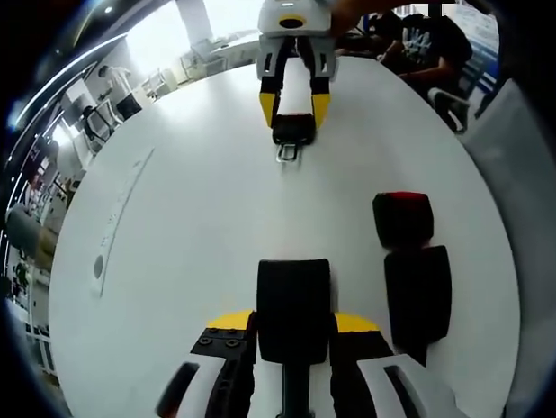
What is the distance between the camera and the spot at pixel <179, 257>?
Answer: 17.8 cm
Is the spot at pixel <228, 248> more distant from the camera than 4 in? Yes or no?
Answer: yes
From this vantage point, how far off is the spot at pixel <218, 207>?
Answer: 20.1 cm
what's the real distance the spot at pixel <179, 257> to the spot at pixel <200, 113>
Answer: 31.1 cm
